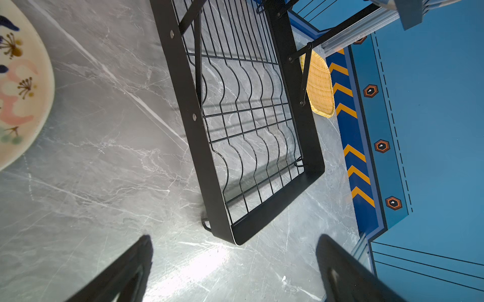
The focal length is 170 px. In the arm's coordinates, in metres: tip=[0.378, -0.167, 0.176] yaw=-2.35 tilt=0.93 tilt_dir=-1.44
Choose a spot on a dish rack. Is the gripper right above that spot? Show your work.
Dish rack: at (227, 41)
Going straight down, the gripper lands at: (157, 213)
Error right in the image ≈ 0.096 m
Error up in the image ≈ 0.289 m
Image right, in the arm's axes = (cos(yaw), sin(yaw)) = (cos(-2.35), sin(-2.35)) = (-0.703, -0.711)
Image up, in the arm's axes = (-sin(yaw), cos(yaw)) = (0.711, -0.703)
Move = error right × image right + error up × image up = 0.096 × (-0.703, -0.711) + 0.289 × (0.711, -0.703) = (0.138, -0.271) m
New position = tip + move = (0.378, -0.167) + (0.138, -0.271) = (0.516, -0.438) m
Length of the move = √(0.138² + (-0.271)²) = 0.304 m
Lined up (within 0.02 m)? 0.304 ≥ 0.02, so no
